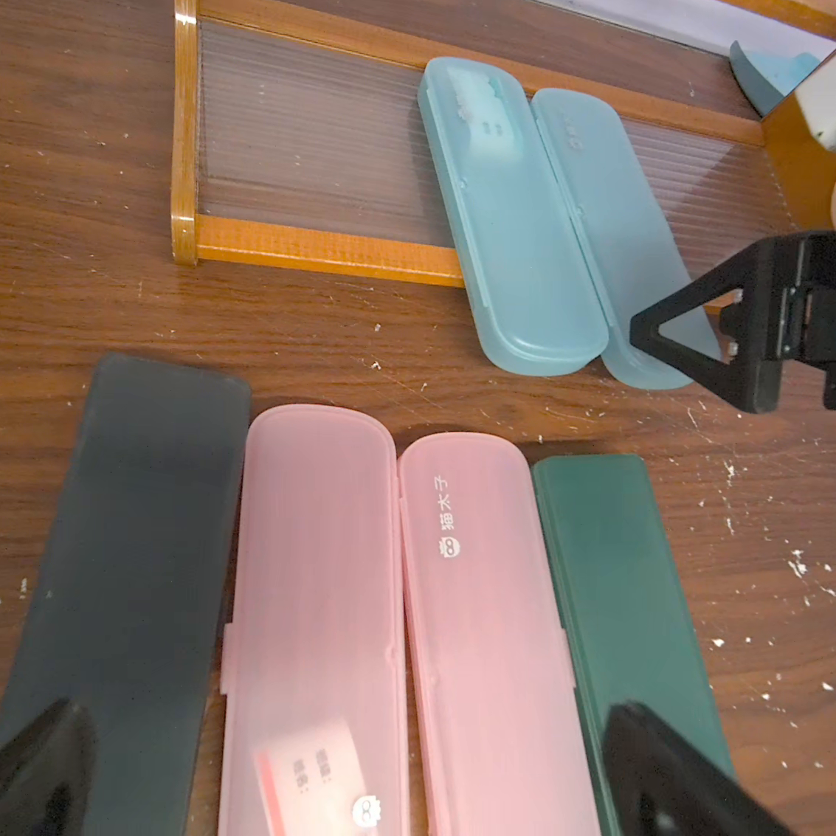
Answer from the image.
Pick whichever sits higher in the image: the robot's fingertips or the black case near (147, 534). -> In the image, the black case near (147, 534) appears higher than the robot's fingertips.
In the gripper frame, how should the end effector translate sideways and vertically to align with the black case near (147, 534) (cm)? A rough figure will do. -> To line the gripper up with the black case near (147, 534) in its own frame, it should move 9 centimetres to the left and 4 centimetres down.
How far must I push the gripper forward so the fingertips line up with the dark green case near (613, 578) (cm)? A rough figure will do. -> Close to 13 centimetres.
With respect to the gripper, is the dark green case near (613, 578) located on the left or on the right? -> Right for the dark green case near (613, 578).
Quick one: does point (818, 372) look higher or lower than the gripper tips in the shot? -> In the shot, point (818, 372) appears higher than the gripper tips.
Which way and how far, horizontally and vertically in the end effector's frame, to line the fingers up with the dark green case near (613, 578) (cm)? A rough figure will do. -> The gripper should go 13 centimetres to the right and 9 centimetres down.
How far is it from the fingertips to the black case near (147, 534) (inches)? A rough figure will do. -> 5 inches, roughly.
